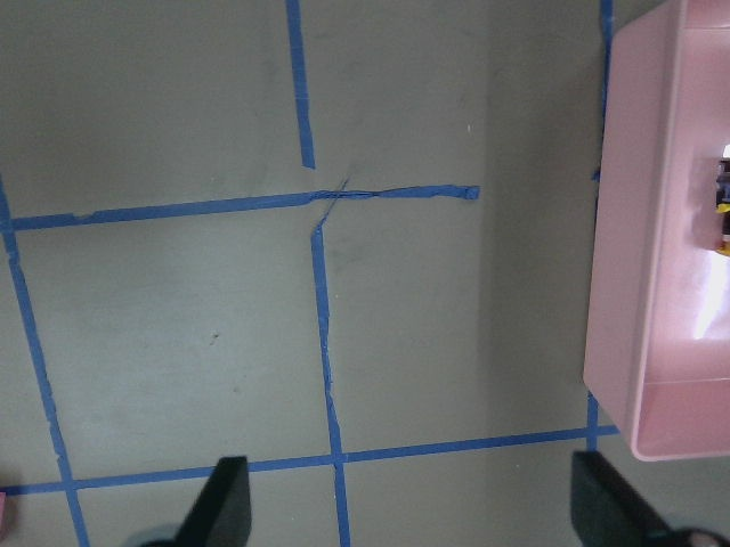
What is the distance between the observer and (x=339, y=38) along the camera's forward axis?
0.399 meters

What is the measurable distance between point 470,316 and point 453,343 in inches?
1.13

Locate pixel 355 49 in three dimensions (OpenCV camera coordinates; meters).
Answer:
(-0.008, -0.171, 0.401)

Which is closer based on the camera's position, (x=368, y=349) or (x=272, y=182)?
(x=272, y=182)

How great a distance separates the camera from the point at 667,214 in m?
0.443

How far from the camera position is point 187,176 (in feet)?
1.370

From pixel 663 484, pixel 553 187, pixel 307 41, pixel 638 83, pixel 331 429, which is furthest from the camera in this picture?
pixel 663 484

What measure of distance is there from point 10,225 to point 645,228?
0.477 m

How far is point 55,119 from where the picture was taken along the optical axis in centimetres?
40.2

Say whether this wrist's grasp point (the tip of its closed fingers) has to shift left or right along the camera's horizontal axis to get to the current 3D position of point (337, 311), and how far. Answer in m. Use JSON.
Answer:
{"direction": "left", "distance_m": 0.037}

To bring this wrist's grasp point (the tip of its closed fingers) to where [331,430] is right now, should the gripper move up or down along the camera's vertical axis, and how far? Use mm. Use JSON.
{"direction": "down", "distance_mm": 82}

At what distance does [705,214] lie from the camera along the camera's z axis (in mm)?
444

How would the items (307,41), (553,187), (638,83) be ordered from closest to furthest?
(638,83), (307,41), (553,187)

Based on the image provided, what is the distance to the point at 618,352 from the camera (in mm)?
405

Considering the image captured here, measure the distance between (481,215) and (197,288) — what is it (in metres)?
0.243

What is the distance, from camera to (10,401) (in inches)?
17.95

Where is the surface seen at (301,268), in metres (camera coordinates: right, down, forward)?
(-0.054, -0.006, 0.441)

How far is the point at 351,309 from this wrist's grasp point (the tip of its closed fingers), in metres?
0.294

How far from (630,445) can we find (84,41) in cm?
50.0

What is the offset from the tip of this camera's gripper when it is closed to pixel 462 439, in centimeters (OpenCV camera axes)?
(7.6, 9.3, 32.8)

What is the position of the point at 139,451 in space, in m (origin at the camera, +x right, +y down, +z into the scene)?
(-0.203, 0.158, 0.474)

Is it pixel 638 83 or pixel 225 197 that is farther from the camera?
pixel 225 197

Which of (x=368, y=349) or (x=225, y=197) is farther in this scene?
(x=368, y=349)

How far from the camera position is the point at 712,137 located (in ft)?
1.407

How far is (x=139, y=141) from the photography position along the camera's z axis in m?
0.409

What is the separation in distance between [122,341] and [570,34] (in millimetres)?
438

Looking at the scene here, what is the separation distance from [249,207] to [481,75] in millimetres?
210
